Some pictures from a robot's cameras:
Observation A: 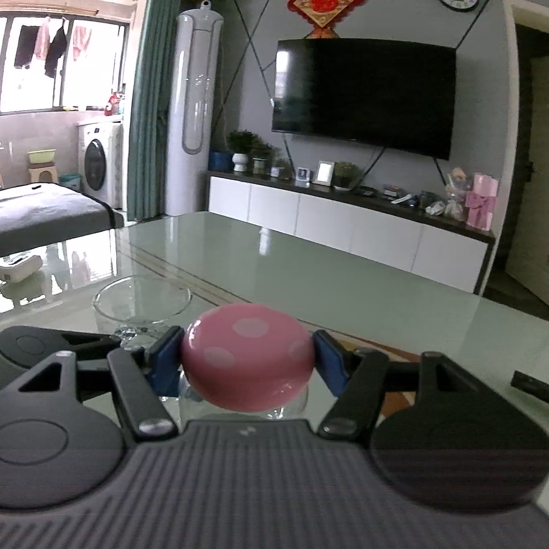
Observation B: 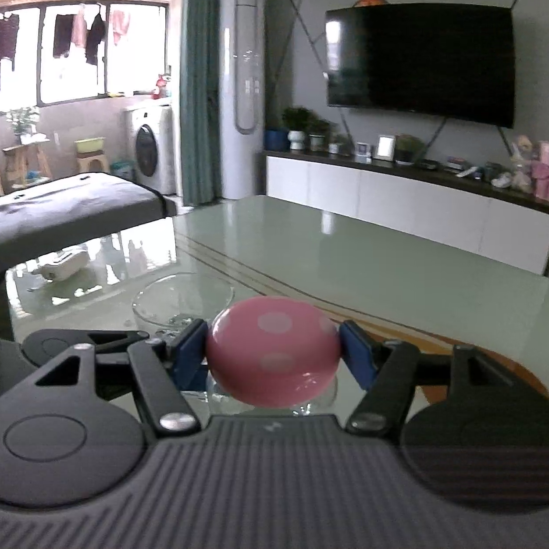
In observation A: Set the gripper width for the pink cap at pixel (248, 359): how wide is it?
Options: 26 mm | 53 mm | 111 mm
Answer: 53 mm
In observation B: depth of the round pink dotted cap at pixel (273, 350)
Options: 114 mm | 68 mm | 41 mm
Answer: 114 mm
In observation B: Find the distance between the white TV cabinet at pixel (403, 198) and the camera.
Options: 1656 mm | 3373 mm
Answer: 1656 mm
